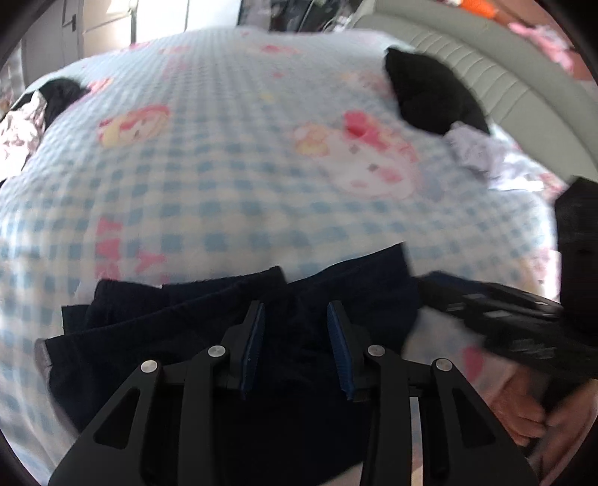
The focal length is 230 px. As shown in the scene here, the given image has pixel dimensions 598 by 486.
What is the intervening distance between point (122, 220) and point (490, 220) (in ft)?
1.378

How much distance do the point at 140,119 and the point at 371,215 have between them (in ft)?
1.050

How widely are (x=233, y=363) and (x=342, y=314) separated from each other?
0.054m

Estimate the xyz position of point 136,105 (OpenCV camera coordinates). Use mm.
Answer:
(-253, -230, 253)

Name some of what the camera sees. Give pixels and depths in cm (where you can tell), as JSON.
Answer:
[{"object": "black garment", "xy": [430, 97], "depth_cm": 32.3}, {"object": "blue-and-white checked bedspread", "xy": [232, 179], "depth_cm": 18.8}, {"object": "grey padded headboard", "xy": [504, 64]}, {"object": "dark navy garment", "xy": [210, 329], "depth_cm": 11.1}]

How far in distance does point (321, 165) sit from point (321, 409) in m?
0.215

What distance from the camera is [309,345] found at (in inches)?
4.61

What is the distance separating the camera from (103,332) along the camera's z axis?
8.8 cm

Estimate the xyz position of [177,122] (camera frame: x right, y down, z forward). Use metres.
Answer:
(-0.146, -0.159, 0.232)

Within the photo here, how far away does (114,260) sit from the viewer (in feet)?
0.416

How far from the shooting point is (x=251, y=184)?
0.188 m

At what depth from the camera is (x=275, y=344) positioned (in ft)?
0.380

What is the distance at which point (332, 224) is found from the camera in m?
0.181

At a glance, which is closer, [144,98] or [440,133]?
[144,98]

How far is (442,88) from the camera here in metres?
0.306

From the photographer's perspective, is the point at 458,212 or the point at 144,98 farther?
the point at 144,98

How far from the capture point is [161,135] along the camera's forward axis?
21.2cm
